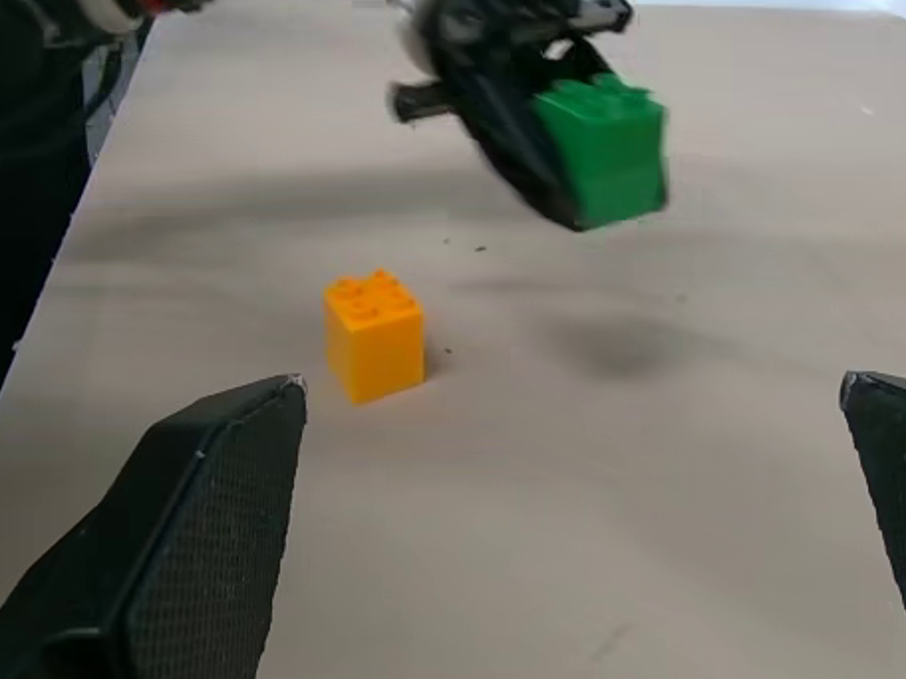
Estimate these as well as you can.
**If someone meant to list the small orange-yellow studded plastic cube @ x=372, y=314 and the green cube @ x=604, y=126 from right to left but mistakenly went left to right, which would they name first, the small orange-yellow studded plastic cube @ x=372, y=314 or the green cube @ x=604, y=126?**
the small orange-yellow studded plastic cube

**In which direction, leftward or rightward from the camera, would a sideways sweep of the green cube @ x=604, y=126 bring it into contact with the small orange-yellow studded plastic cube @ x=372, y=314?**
leftward

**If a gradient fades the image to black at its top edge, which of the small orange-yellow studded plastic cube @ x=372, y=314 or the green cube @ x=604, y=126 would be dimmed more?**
the green cube

